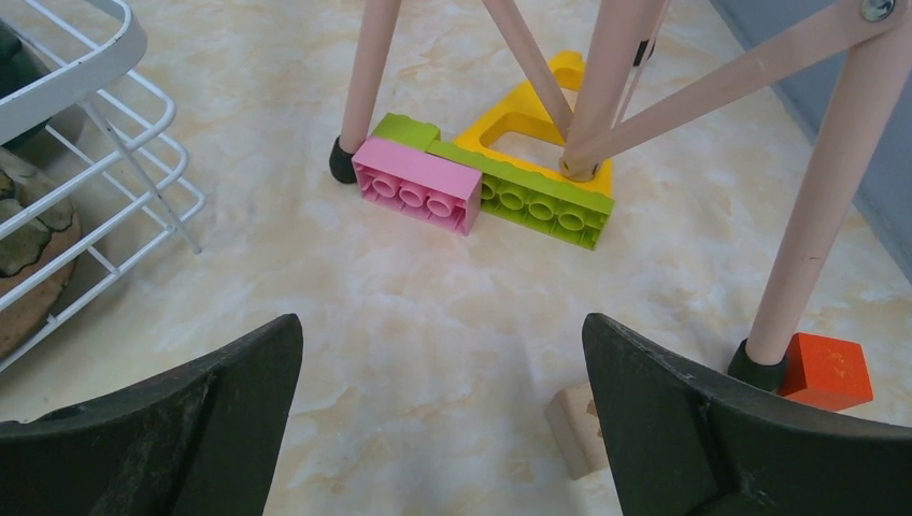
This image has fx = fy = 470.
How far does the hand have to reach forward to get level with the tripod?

11.5 cm

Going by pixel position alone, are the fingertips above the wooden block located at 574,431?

yes

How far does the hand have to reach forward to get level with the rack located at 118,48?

6.7 cm

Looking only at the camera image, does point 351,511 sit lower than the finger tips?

yes

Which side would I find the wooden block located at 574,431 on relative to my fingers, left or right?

right

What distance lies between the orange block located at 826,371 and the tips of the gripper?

15.8 cm

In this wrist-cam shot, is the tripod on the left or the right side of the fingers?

left

